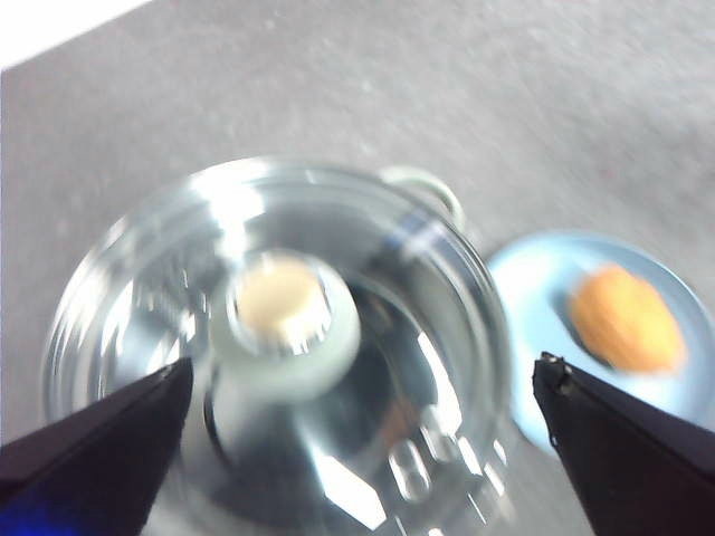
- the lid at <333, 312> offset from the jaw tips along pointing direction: 10.7 cm
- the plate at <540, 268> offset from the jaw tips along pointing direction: 30.8 cm
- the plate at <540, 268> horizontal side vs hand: Right
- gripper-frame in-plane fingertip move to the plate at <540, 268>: Right by 15.5 cm, down by 8.6 cm
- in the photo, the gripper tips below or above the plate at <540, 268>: Below
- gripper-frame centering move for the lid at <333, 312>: Left by 1.6 cm, down by 3.4 cm
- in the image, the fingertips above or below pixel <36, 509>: Above
